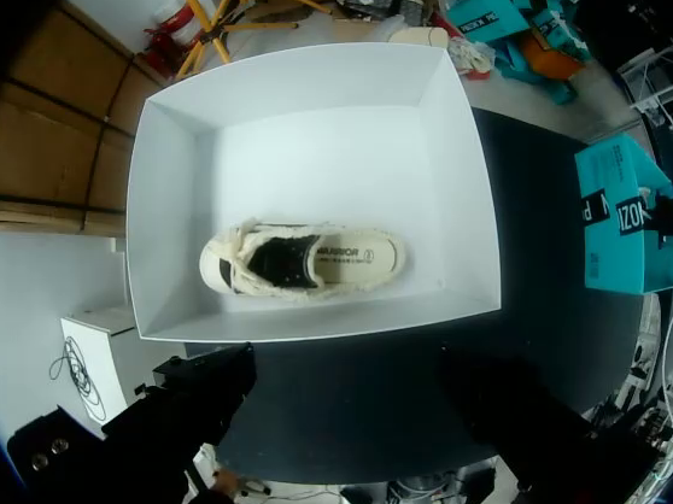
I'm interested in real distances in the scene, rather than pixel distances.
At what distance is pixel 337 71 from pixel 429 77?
123mm

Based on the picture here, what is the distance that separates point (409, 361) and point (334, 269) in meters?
0.18

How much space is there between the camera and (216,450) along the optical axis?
34.5cm

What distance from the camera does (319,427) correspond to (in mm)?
339

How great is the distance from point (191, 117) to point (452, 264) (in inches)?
16.73

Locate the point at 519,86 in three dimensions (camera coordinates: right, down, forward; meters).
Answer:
(1.196, -1.135, 1.098)

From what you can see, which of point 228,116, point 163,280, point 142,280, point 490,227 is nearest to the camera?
point 490,227

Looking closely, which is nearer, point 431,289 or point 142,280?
point 142,280

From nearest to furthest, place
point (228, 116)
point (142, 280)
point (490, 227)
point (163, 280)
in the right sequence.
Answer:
point (490, 227) → point (142, 280) → point (163, 280) → point (228, 116)

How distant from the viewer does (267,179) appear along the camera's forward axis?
0.35 metres

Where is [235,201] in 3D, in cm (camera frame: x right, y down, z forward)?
(-14.7, -7.3, 34.7)

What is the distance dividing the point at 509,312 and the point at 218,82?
0.53 m

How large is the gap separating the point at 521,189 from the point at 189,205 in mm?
537

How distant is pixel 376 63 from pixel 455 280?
28.9 cm

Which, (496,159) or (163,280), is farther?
(496,159)

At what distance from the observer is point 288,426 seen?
1.117 feet

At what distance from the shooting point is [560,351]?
32.8cm

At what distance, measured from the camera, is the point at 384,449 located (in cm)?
33.5

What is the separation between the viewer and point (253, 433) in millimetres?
342

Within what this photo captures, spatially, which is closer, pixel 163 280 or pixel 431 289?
pixel 163 280

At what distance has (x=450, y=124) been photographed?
25.1 cm

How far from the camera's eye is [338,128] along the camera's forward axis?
34.5 cm

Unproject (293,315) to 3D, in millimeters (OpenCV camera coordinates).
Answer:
(-52, 76, 296)
